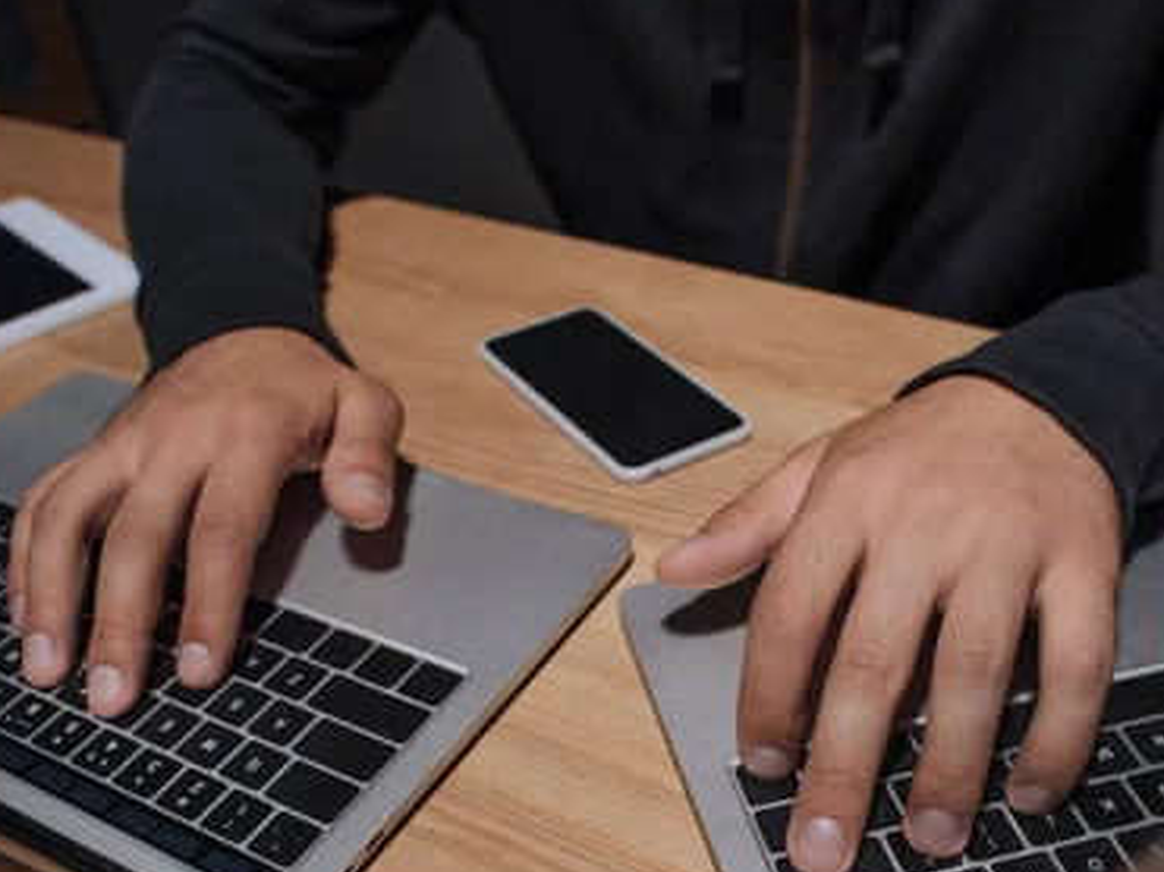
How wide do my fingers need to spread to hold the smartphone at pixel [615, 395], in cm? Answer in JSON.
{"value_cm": 6.0}
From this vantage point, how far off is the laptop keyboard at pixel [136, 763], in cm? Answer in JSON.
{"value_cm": 53.4}
